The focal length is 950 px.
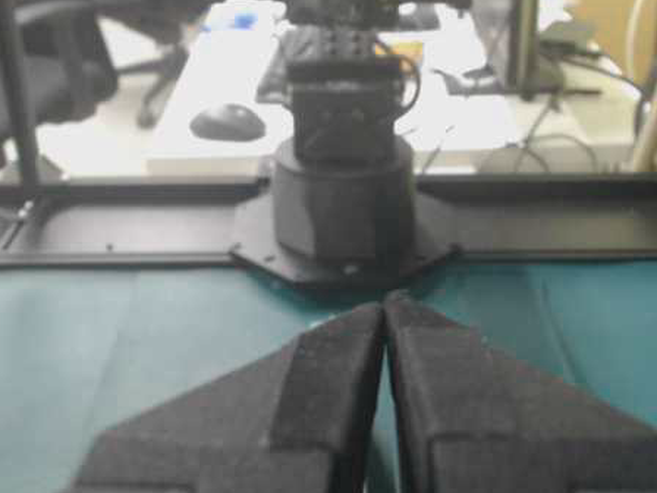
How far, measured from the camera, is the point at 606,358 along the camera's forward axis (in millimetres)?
620

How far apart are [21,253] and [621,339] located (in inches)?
17.85

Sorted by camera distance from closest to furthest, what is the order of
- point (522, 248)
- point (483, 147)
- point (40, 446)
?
point (40, 446), point (522, 248), point (483, 147)

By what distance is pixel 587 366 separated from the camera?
0.612 metres

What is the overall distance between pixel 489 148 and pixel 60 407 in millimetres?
737

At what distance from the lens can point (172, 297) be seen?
27.44 inches

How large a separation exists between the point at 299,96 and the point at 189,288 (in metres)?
0.169

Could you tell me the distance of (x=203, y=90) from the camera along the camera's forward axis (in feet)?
4.664

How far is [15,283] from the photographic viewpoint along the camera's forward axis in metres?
0.716

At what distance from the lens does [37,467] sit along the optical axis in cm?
53.8

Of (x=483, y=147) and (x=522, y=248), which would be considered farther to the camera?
(x=483, y=147)

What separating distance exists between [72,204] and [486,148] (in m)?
0.555

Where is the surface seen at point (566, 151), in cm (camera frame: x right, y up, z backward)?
(30.4, 12.0, -121.8)

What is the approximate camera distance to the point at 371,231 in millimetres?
684

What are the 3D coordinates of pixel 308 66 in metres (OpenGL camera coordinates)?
(-0.013, 0.117, -0.631)

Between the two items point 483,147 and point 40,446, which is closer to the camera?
point 40,446

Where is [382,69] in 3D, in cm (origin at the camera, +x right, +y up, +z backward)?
(3.5, 11.6, -63.3)

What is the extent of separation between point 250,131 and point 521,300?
0.668 meters

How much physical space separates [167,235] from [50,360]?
0.183 metres

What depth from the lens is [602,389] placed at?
0.589 m

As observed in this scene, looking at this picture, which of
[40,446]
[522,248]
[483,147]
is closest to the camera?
[40,446]

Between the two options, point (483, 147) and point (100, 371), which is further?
point (483, 147)

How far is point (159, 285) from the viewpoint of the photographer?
71.2 centimetres
